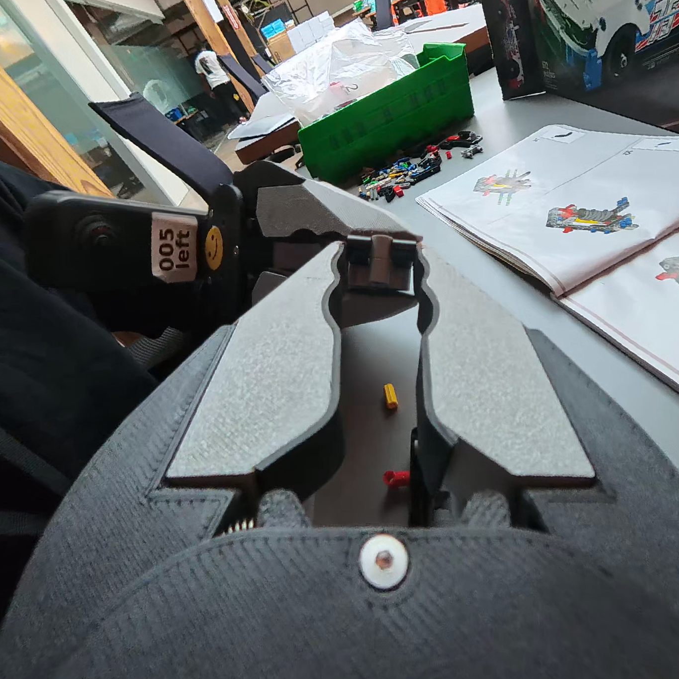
> So how much further back is the point at x=295, y=145 than the point at x=271, y=86, then? Roughly is fine.
Approx. 0.14 m.
> Next, the distance between the point at x=14, y=92 and the point at x=243, y=175. Roughly is fine.
Approx. 1.01 m.
> distance from the point at x=271, y=86 to the point at x=610, y=189? Roughly is fine.
Approx. 0.59 m.
> What's the depth to the point at x=20, y=276? Roughly is fine.
Approx. 0.30 m.
> What distance is the point at x=610, y=189 from the camera at? Roughly is fine.
Approx. 0.31 m.
> The point at x=554, y=286 and the point at x=14, y=92: which of them is farther from the lens?
The point at x=14, y=92.
> How far does the point at x=243, y=175 lie from the point of view of this shot? Roughly is fine.
Approx. 0.21 m.
